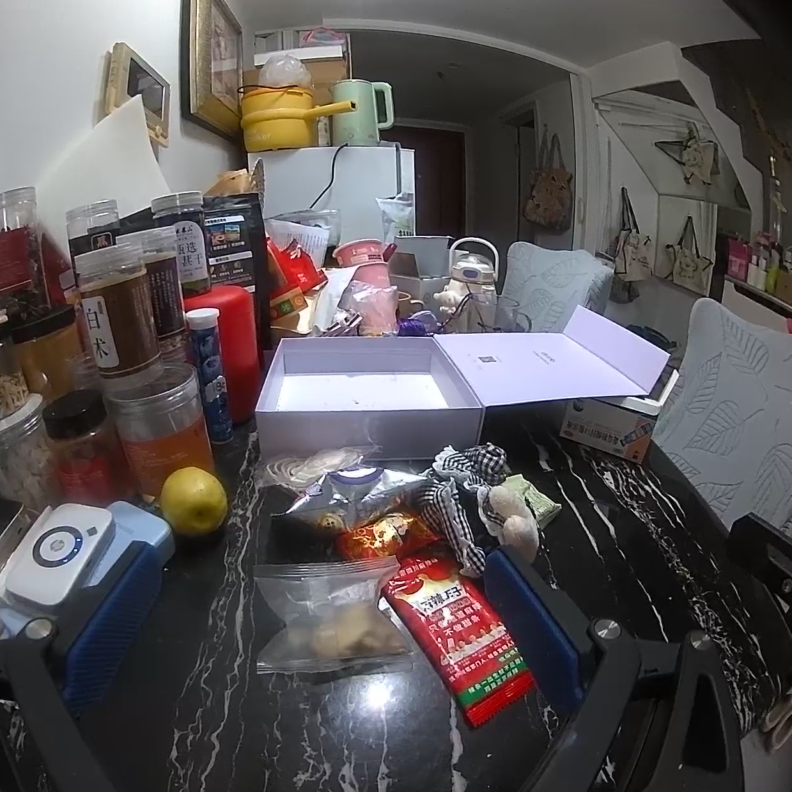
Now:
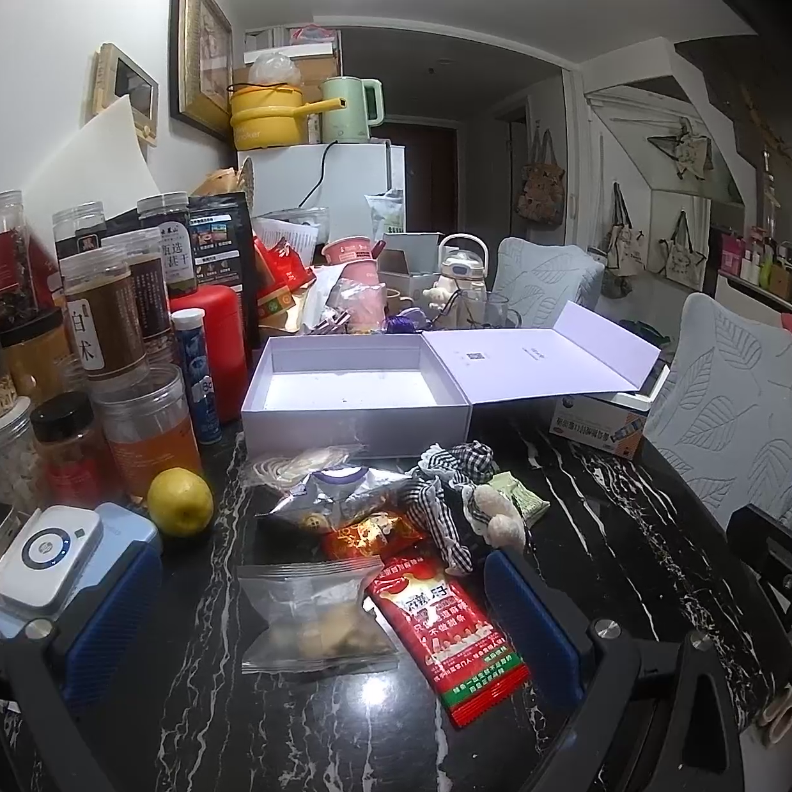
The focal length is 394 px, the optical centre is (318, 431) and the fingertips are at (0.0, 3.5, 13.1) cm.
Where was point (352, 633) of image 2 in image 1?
[367, 633]
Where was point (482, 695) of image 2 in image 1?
[497, 694]
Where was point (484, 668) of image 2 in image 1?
[499, 668]
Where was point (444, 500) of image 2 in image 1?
[459, 501]
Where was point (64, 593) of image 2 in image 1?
[76, 592]
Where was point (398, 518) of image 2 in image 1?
[413, 519]
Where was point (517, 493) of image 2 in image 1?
[529, 495]
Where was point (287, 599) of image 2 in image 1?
[304, 599]
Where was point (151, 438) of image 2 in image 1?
[165, 437]
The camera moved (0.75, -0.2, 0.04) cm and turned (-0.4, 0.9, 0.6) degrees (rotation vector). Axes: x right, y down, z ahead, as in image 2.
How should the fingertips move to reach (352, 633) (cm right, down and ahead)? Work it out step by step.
In image 1: (367, 633)
Lens distortion: too large to triangulate
Estimated depth ~ 21.5 cm
Right of the camera ~ 2.0 cm
Down from the camera ~ 12.2 cm
Offset = (right, down, depth) - fingertips = (2.0, 12.2, 21.5) - (0.0, 3.5, 13.1) = (2.0, 8.7, 8.4) cm
Is that point where the fingertips would close? no
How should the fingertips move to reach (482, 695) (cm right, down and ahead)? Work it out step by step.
In image 1: (497, 694)
Lens distortion: too large to triangulate
Estimated depth ~ 17.5 cm
Right of the camera ~ 9.5 cm
Down from the camera ~ 15.2 cm
Offset = (right, down, depth) - fingertips = (9.5, 15.2, 17.5) - (0.0, 3.5, 13.1) = (9.5, 11.7, 4.4) cm
Is that point where the fingertips would close? no
